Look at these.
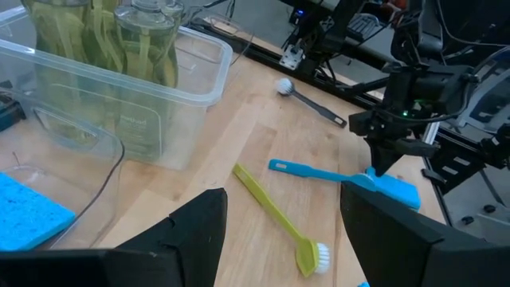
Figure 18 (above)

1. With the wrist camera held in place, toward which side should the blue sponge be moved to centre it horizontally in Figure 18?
right
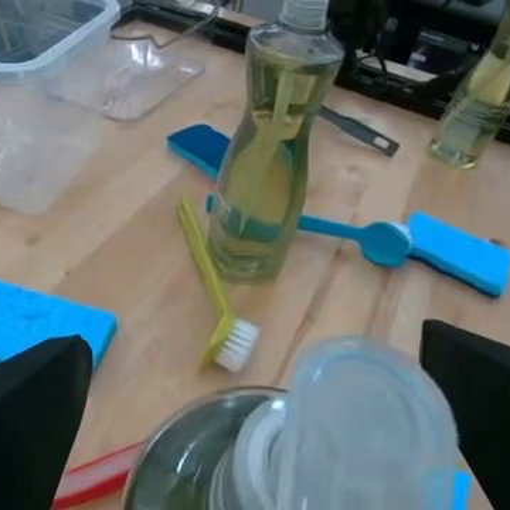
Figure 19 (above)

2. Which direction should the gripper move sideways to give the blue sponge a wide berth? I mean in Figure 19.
right
